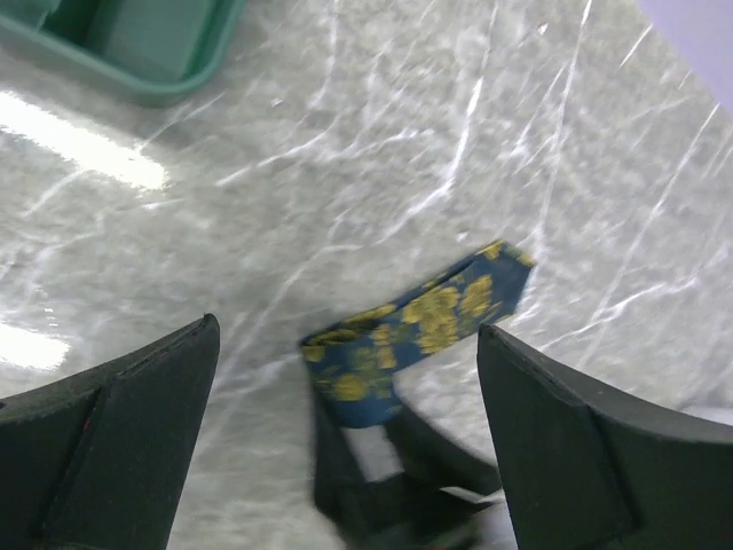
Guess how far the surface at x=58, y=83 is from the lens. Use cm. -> Roughly 24.0 centimeters
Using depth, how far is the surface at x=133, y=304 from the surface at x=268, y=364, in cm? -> Roughly 9.6 centimeters
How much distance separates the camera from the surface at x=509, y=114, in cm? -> Roughly 38.1 centimeters
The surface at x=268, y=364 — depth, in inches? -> Roughly 12.3 inches
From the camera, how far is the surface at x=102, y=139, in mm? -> Roughly 253 millimeters
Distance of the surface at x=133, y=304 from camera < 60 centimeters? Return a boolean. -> True
